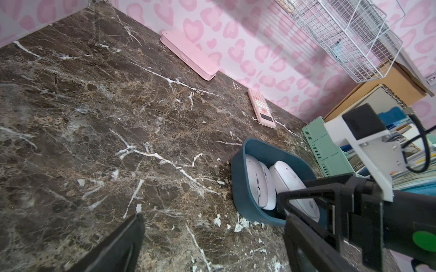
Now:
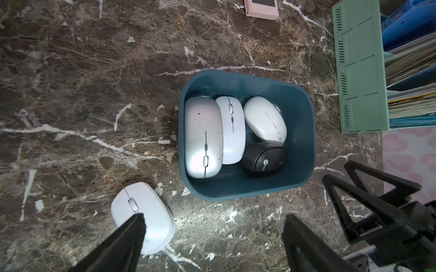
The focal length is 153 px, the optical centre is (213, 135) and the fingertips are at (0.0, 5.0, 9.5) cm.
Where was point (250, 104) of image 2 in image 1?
[276, 164]
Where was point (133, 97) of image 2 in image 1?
[203, 150]
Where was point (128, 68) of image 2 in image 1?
[202, 134]
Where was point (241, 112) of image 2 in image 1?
[268, 171]
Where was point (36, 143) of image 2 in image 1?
[148, 163]
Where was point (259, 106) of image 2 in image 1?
[284, 166]
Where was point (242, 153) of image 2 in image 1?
[275, 202]
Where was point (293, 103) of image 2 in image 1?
[301, 170]
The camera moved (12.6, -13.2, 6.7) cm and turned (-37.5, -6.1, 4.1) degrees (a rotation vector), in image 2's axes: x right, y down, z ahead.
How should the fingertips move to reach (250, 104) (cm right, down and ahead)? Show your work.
In image 1: (276, 164)
Lens distortion: small, but non-square pixels can throw off triangulation
Estimated depth ~ 28.0 cm
Right of the camera ~ 6.8 cm
Down from the camera ~ -5.4 cm
From the fingertips = (right, down, depth) - fingertips = (6.8, -5.4, 28.0) - (0.0, 5.0, 9.5) = (6.8, -10.4, 18.5) cm
Is that point where the fingertips would close? no
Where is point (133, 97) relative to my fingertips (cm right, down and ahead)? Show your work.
In image 1: (203, 150)
Lens distortion: small
Corrected for the turn = (203, 150) rotated by (37.5, 6.1, -4.1) degrees = (217, 40)
Disparity in x = 217 - 133 = 84 px
Pixels from centre = 217 - 213 = 4 px
Depth = (focal length * move right - pixels from centre * move ahead) / disparity = (153 * 12.6 - 4 * 6.7) / 84 = (1927.8 - 26.8) / 84 = 1901 / 84 = 22.6 cm
Right of the camera ~ -11.8 cm
Down from the camera ~ -5.3 cm
From the fingertips = (right, down, depth) - fingertips = (-11.8, -5.3, 22.6) - (0.0, 5.0, 9.5) = (-11.8, -10.3, 13.1) cm
Is that point where the fingertips would close? no
